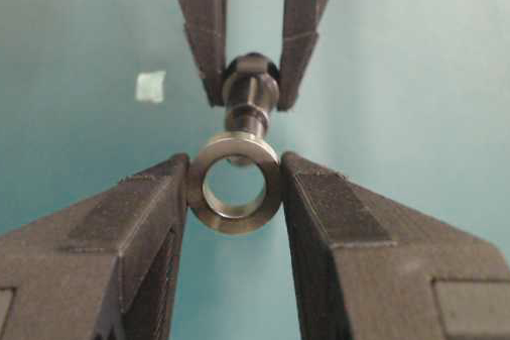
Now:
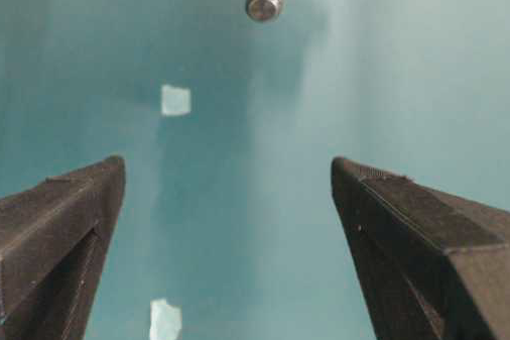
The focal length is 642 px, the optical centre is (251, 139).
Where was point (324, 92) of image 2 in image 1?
hidden
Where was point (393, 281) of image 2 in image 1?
on the gripper
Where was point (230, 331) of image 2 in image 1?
out of view
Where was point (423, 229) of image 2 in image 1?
on the gripper
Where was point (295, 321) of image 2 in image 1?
out of view
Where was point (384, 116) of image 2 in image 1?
hidden
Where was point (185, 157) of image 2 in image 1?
hidden
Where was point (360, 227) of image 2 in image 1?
on the gripper
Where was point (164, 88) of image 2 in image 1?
hidden
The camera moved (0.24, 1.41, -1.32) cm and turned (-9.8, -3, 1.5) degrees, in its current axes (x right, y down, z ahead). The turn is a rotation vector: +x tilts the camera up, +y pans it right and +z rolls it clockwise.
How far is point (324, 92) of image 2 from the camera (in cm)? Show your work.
Same point in image 1: hidden, so can't triangulate
Depth ≈ 29.5 cm
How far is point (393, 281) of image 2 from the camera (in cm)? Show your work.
Same point in image 1: it moves with the camera, so can't triangulate
Depth ≈ 13.3 cm
